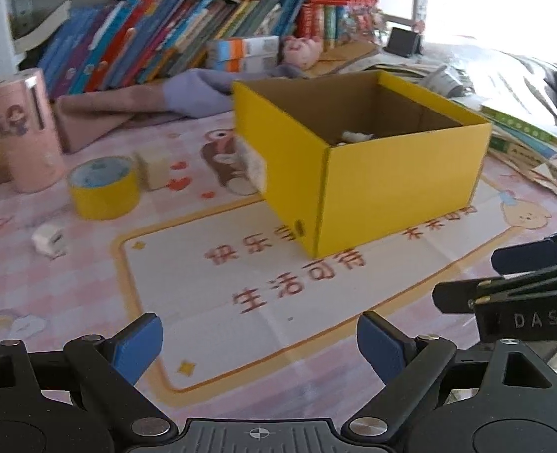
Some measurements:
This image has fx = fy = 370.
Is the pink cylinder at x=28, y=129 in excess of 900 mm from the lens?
no

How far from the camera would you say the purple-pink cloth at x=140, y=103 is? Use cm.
58.2 cm.

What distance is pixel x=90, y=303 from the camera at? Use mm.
The depth is 299 mm.

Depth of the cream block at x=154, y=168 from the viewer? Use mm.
Maybe 433 mm.

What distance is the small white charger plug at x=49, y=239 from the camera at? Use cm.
Somewhere near 33.2 cm.

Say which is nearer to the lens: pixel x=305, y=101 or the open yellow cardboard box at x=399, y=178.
the open yellow cardboard box at x=399, y=178

